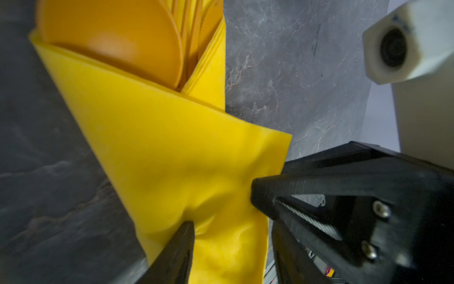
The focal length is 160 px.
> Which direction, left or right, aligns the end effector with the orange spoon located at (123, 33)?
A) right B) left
B)
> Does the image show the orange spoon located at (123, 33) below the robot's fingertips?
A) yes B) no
B)
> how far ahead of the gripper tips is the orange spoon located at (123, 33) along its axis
1.1 centimetres.
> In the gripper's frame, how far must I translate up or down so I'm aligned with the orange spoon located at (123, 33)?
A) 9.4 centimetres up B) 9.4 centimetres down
A)
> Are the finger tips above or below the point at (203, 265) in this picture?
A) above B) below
A)
